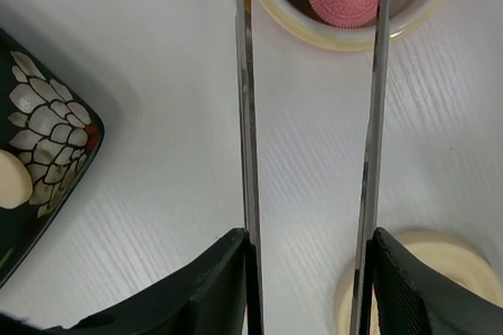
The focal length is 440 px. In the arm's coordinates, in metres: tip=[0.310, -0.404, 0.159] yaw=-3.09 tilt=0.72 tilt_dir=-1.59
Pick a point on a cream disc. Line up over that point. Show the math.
Cream disc: pixel (2, 176)
Where the gripper would land: (298, 179)
Gap right in the picture ≈ -0.176 m
Gap up in the picture ≈ 0.008 m
Picture right, in the arm's axes = (cos(yaw), sin(yaw)) = (cos(-3.09), sin(-3.09)) = (-0.999, -0.052)
Picture up, in the arm's axes = (-sin(yaw), cos(yaw)) = (0.052, -0.999)
Move = gap right × picture right + gap up × picture up = -0.176 × (-0.999, -0.052) + 0.008 × (0.052, -0.999) = (0.176, 0.001) m
New position = tip + move = (0.310, -0.404) + (0.176, 0.001) = (0.486, -0.403) m
Distance to move = √(0.176² + 0.001²) = 0.176 m
Lined up before moving (within 0.02 m)? 0.176 ≥ 0.02, so no
